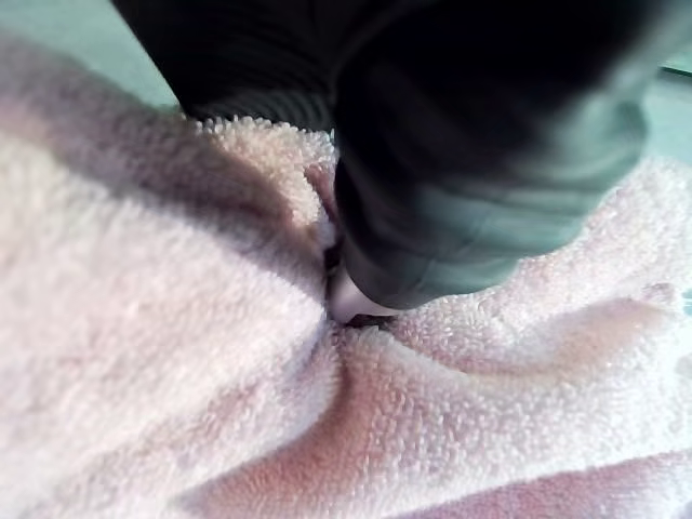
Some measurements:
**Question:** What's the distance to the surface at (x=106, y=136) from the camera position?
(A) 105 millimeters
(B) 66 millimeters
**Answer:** A

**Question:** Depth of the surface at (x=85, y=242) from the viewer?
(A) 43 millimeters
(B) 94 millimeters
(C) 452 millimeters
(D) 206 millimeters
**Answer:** B

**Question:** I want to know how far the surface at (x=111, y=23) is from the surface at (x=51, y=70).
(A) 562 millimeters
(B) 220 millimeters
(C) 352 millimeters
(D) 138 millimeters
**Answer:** D

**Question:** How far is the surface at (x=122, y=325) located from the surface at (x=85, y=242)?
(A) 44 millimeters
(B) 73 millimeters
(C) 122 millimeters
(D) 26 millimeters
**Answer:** D

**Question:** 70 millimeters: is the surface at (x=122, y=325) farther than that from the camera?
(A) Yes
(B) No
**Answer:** A

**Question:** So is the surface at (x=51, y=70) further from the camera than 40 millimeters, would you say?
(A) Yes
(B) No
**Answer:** A

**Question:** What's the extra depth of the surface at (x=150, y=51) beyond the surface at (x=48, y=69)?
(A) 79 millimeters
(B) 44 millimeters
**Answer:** B

